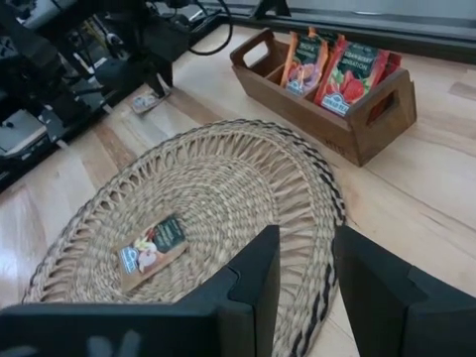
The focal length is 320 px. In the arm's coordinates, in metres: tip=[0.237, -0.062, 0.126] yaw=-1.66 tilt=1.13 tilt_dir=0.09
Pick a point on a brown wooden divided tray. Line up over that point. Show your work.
Brown wooden divided tray: at (356, 135)
Where the gripper would land: (368, 342)
Offset right in the picture ≈ 0.023 m, ignoring height (the point only appears left of the landing spot because of the viewpoint)
Offset up in the picture ≈ 0.158 m
Picture right, in the arm's axes = (cos(yaw), sin(yaw)) = (cos(-1.66), sin(-1.66)) = (-0.089, -0.996)
Picture up, in the arm's axes = (-sin(yaw), cos(yaw)) = (0.996, -0.089)
Move = offset right × picture right + offset up × picture up = 0.023 × (-0.089, -0.996) + 0.158 × (0.996, -0.089) = (0.155, -0.037) m
Goal = tip + move = (0.237, -0.062) + (0.155, -0.037) = (0.392, -0.099) m
Length of the move = √(0.155² + (-0.037)²) = 0.159 m
Lined up before moving (within 0.02 m)? 0.159 ≥ 0.02, so no
